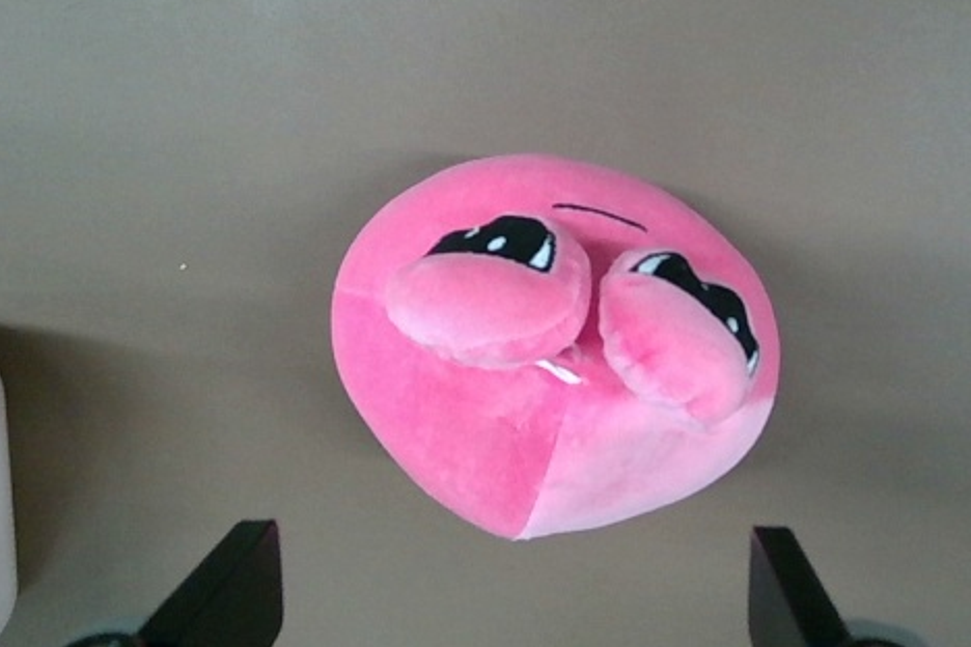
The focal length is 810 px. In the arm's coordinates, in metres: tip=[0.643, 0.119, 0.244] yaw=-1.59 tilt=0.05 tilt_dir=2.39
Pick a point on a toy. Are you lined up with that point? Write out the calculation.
Toy: at (557, 345)
Where the gripper would land: (552, 389)
Error right in the picture ≈ 0.004 m
Error up in the picture ≈ 0.024 m
Picture right, in the arm's axes = (cos(yaw), sin(yaw)) = (cos(-1.59), sin(-1.59)) = (-0.019, -1.000)
Picture up, in the arm's axes = (-sin(yaw), cos(yaw)) = (1.000, -0.019)
Move = error right × picture right + error up × picture up = 0.004 × (-0.019, -1.000) + 0.024 × (1.000, -0.019) = (0.024, -0.004) m
New position = tip + move = (0.643, 0.119) + (0.024, -0.004) = (0.667, 0.115) m
Length of the move = √(0.024² + (-0.004)²) = 0.024 m
Lined up (within 0.02 m)? 0.024 ≥ 0.02, so no
